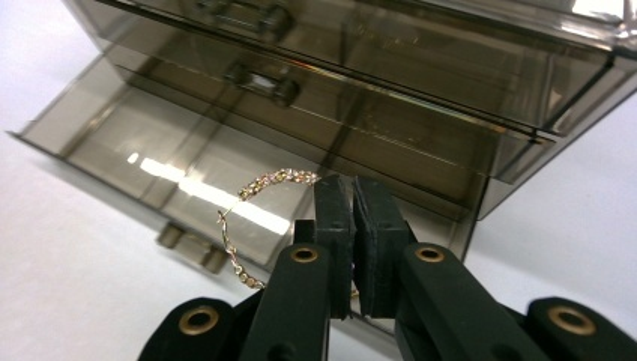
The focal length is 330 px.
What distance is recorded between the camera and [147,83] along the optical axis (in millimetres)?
212

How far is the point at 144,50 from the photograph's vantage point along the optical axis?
172 mm

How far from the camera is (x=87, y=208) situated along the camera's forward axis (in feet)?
0.582

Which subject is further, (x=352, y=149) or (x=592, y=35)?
(x=352, y=149)

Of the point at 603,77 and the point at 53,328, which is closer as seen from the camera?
the point at 603,77

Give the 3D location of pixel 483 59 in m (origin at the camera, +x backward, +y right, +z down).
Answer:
(-0.097, 0.049, -0.036)

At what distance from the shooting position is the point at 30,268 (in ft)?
0.534

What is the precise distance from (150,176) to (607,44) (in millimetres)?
198

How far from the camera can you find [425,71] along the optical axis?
0.109 meters

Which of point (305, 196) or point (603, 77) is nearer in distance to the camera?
point (603, 77)

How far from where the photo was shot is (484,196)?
0.150 meters

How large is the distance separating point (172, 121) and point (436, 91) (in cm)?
15.9

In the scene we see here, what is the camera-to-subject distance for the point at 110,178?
18.4 cm

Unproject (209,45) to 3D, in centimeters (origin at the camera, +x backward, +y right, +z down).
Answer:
(-14.5, -4.8, -6.0)

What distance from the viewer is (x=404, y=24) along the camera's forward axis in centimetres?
9.9

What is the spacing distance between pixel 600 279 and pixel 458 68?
13.1cm

